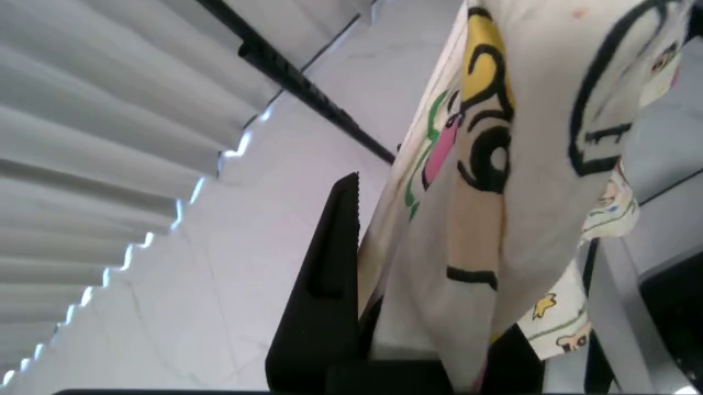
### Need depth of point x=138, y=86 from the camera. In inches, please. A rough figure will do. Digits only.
48

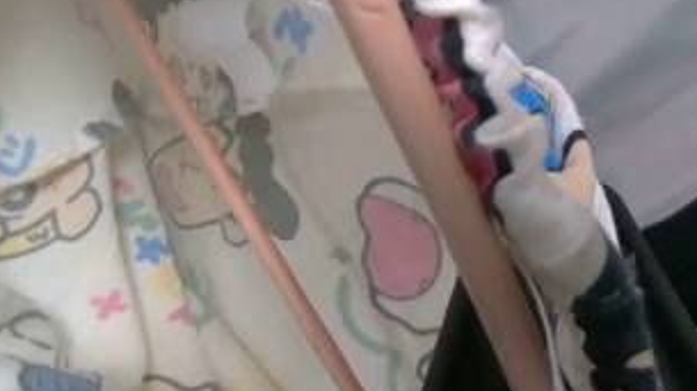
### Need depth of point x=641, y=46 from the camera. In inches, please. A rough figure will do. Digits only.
52

